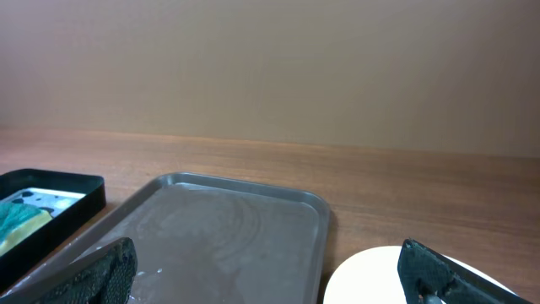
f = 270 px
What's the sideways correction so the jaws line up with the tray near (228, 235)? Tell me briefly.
Just about 5.3 centimeters to the left.
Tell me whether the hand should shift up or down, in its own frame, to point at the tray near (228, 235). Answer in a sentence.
Move the gripper down.
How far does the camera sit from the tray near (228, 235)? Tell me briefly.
36.0 centimeters or so.
